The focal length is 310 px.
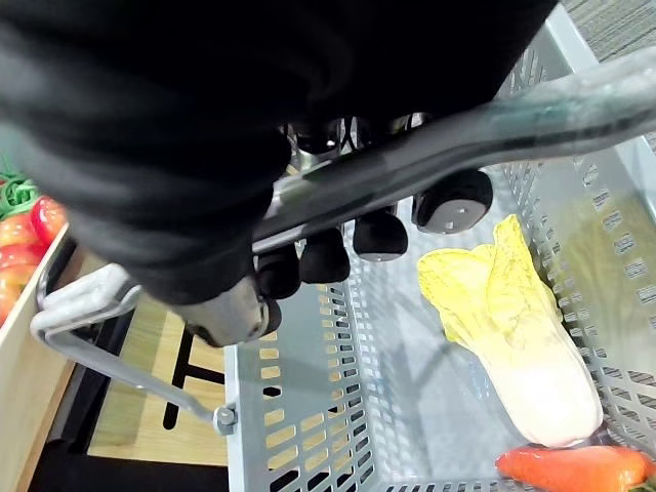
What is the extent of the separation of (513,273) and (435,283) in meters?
0.063

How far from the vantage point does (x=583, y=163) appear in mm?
167

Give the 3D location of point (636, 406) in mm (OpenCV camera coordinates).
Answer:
(181, 85, 173)

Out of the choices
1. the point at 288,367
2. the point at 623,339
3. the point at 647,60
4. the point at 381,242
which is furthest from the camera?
the point at 288,367

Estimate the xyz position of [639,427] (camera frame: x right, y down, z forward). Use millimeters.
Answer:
(185, 99, 174)

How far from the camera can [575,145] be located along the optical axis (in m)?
0.069

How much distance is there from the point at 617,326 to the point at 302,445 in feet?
0.701

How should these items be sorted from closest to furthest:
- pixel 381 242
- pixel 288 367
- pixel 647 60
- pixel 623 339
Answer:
pixel 647 60 → pixel 381 242 → pixel 623 339 → pixel 288 367

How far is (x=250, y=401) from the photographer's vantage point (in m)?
0.198

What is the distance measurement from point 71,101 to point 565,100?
0.090 m

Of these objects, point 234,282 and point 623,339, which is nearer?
point 234,282

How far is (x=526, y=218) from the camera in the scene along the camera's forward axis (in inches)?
10.55

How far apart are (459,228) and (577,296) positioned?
0.178 metres

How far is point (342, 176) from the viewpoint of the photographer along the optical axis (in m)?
0.081

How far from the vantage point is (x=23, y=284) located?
27.0cm

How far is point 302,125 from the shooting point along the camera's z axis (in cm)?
9.2

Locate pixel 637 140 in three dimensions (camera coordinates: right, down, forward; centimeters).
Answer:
(13.5, -5.0, 12.9)

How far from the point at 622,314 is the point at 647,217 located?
0.067 m

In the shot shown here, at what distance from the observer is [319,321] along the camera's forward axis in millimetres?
298

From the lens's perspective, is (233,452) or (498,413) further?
(498,413)

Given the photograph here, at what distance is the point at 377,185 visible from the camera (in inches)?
3.15

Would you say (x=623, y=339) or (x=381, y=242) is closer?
(x=381, y=242)

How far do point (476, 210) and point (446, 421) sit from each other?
0.274 meters
